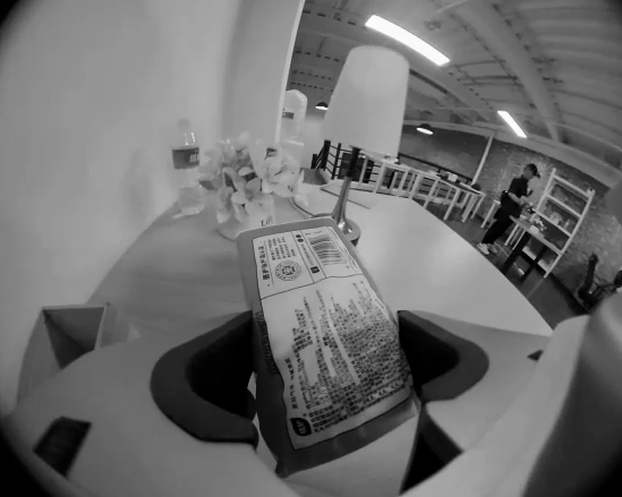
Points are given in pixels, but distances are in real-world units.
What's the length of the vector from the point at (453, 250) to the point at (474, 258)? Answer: 0.087m
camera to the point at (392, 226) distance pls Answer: 0.507m
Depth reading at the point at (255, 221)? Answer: 0.318m
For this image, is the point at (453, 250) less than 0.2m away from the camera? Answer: nope
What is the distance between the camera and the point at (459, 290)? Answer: 0.312m
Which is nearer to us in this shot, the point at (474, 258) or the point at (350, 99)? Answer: the point at (350, 99)
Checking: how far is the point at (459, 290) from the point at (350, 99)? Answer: 0.451m
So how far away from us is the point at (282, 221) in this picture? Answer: 0.424m
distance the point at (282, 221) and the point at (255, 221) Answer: 0.113m
